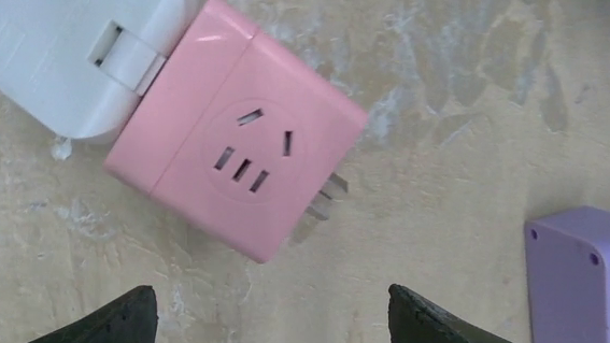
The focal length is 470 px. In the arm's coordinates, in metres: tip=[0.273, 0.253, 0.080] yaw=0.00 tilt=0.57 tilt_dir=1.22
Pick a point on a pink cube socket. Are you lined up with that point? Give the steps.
Pink cube socket: pixel (240, 134)
Where the gripper would land: (242, 236)
Error right in the image ≈ -0.009 m
Error up in the image ≈ 0.051 m
Image right, in the arm's axes = (cos(yaw), sin(yaw)) = (cos(0.00), sin(0.00)) = (1.000, 0.000)
Image up, in the arm's axes = (-sin(yaw), cos(yaw)) = (0.000, 1.000)
Move = error right × image right + error up × image up = -0.009 × (1.000, 0.000) + 0.051 × (0.000, 1.000) = (-0.009, 0.051) m
New position = tip + move = (0.273, 0.253) + (-0.009, 0.051) = (0.264, 0.304) m
Distance to move = √((-0.009)² + 0.051²) = 0.052 m
Lined up (within 0.02 m)? 0.052 ≥ 0.02, so no
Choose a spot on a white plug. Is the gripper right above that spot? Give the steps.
White plug: pixel (81, 33)
Where the gripper would land: (242, 236)
Error right in the image ≈ -0.054 m
Error up in the image ≈ 0.081 m
Image right, in the arm's axes = (cos(yaw), sin(yaw)) = (cos(0.00), sin(0.00)) = (1.000, 0.000)
Image up, in the arm's axes = (-sin(yaw), cos(yaw)) = (0.000, 1.000)
Move = error right × image right + error up × image up = -0.054 × (1.000, 0.000) + 0.081 × (0.000, 1.000) = (-0.054, 0.081) m
New position = tip + move = (0.273, 0.253) + (-0.054, 0.081) = (0.219, 0.334) m
Distance to move = √((-0.054)² + 0.081²) = 0.097 m
Lined up (within 0.02 m)? 0.097 ≥ 0.02, so no
